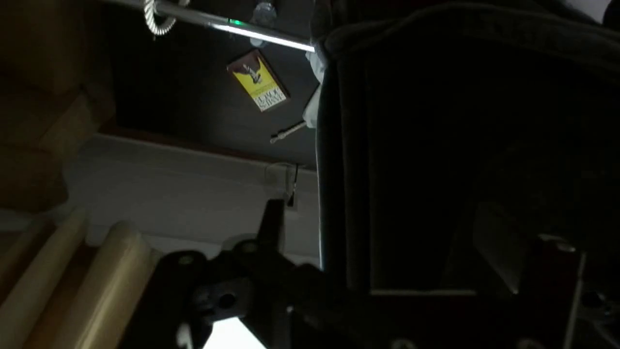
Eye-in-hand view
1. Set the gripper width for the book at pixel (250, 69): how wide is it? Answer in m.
I'd put it at 0.102 metres.
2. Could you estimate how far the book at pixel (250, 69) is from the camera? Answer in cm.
I'd say 106.2 centimetres.
